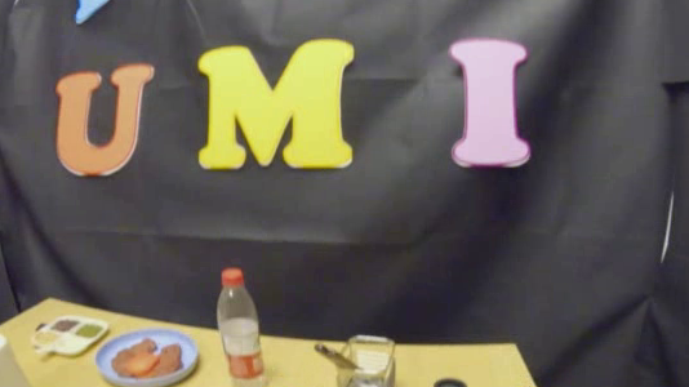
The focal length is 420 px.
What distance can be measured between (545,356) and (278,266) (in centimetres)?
66.3

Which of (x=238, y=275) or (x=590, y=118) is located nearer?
(x=238, y=275)

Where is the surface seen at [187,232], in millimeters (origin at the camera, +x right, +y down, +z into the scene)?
(-371, 99, 924)

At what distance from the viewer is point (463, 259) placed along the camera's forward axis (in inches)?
33.75

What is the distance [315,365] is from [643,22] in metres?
1.08

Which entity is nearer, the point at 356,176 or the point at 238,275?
the point at 238,275

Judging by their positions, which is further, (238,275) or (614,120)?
(614,120)

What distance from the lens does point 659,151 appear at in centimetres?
69.7

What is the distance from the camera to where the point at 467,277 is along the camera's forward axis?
2.825 feet

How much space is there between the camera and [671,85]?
678mm

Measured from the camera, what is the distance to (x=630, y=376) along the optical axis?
2.378 ft

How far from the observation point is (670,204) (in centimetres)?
70.0

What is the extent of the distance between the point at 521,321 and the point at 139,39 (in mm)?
1231

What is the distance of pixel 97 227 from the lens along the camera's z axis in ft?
3.09

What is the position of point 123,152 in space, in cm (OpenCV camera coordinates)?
(-56.2, -12.3, 93.3)

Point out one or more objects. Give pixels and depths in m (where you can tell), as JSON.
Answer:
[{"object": "blue plate", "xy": [147, 357], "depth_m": 0.633}, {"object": "clear holder", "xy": [367, 374]}, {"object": "bottle", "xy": [241, 333], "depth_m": 0.579}]

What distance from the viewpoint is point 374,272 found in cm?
88.2

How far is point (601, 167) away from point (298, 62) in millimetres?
699
